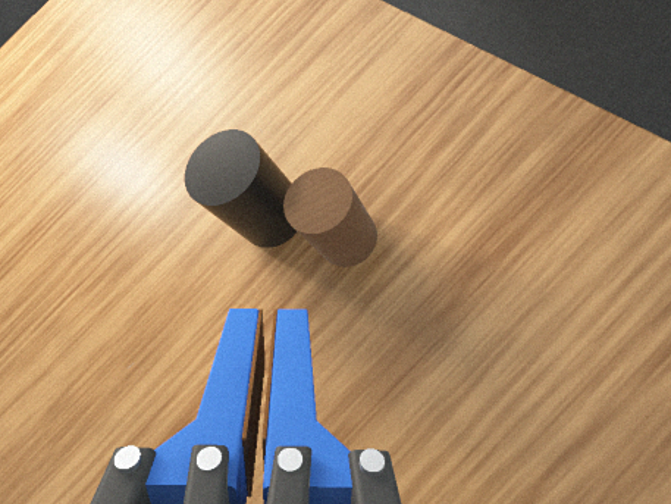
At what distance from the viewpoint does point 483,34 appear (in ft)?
4.158

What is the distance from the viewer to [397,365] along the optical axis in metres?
0.266

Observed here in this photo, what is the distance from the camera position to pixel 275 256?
0.312m

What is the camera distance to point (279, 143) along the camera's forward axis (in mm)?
342

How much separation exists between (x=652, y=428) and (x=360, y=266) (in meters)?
0.158

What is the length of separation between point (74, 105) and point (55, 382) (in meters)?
0.263

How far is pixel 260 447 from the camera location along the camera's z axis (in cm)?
27.4

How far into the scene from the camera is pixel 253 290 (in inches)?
12.14

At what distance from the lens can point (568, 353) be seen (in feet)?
0.800

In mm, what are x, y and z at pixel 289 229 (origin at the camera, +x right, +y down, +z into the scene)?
(-30, -15, 305)

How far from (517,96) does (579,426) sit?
0.189 m

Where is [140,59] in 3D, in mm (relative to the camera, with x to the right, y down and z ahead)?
(-187, -183, 426)

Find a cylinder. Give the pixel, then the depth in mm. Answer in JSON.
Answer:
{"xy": [240, 187], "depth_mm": 251}

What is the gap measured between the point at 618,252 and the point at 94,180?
384mm

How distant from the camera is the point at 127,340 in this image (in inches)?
12.82
